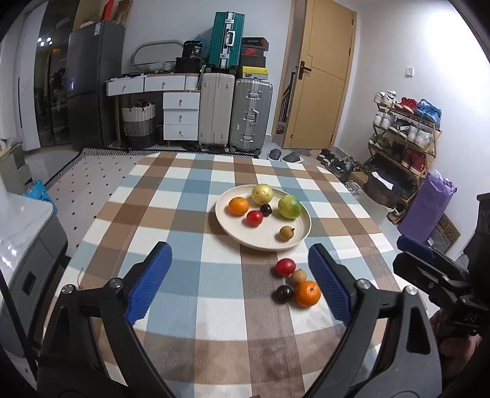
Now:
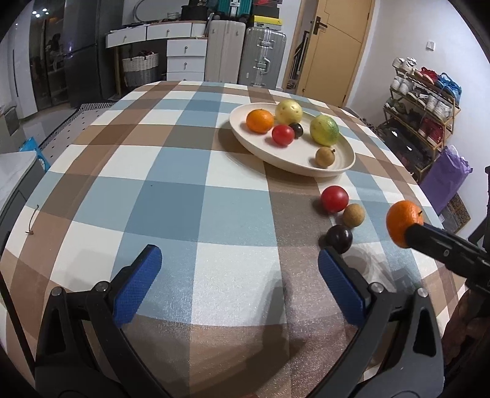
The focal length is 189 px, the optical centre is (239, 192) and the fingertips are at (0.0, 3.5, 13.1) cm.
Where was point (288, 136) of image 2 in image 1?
[258, 219]
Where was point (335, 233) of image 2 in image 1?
[281, 290]
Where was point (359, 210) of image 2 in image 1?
[301, 274]
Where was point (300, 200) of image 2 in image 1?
[262, 269]
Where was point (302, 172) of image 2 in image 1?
[264, 249]
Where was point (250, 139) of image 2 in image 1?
[230, 223]
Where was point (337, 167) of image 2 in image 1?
[296, 238]
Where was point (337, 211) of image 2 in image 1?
[287, 274]
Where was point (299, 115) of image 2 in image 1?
[269, 197]
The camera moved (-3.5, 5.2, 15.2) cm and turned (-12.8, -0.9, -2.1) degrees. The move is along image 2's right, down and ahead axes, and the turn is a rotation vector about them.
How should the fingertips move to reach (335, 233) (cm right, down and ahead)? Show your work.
Same point in image 1: (281, 290)
Lens distortion: too large to triangulate
Estimated depth ≈ 14.9 cm
Right of the camera ≈ 8.5 cm
Down from the camera ≈ 3.6 cm
From the fingertips = (right, down, depth) − fingertips = (8.5, 3.6, 14.9) − (0.0, 3.5, 13.1) = (8.5, 0.1, 1.8) cm
Between the fingers? no
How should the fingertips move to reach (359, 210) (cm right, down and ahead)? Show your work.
Same point in image 1: (301, 274)
Lens distortion: too large to triangulate
Estimated depth ≈ 16.5 cm
Right of the camera ≈ 12.3 cm
Down from the camera ≈ 1.9 cm
From the fingertips = (right, down, depth) − fingertips = (12.3, 1.9, 16.5) − (0.0, 3.5, 13.1) = (12.3, -1.6, 3.4) cm
Between the fingers? no
